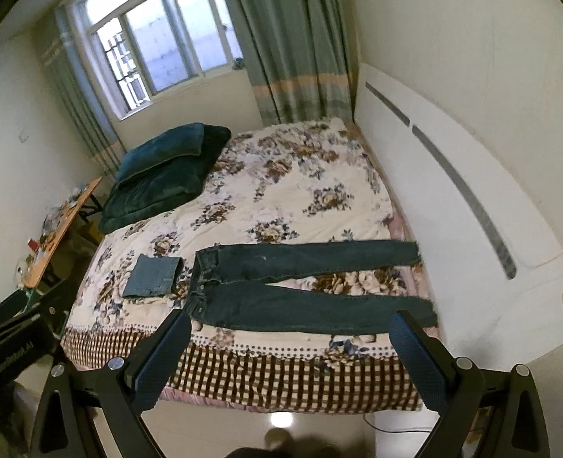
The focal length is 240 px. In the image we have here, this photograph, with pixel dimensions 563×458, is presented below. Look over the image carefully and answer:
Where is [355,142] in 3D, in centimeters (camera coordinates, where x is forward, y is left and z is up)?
(138.5, -45.8, 54.7)

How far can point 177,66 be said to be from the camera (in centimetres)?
164.3

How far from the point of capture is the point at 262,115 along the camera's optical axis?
1829 mm

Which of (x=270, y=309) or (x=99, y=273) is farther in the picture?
(x=99, y=273)

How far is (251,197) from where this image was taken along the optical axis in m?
1.192

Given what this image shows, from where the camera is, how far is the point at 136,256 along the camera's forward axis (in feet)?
3.587

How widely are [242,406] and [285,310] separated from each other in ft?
1.112

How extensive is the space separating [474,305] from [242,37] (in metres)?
1.977

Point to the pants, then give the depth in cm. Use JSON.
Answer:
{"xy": [304, 310], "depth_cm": 72.2}

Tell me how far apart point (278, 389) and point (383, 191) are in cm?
92.5

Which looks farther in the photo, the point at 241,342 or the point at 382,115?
the point at 382,115

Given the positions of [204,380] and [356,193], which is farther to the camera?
[356,193]

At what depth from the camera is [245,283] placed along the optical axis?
0.831 metres

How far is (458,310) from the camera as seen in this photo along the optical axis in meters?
0.514

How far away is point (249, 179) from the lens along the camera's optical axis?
4.300 ft

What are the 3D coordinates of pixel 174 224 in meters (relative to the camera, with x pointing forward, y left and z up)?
(1.197, 0.575, 0.028)

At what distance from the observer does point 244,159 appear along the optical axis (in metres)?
1.470

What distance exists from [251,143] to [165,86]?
1.191 metres
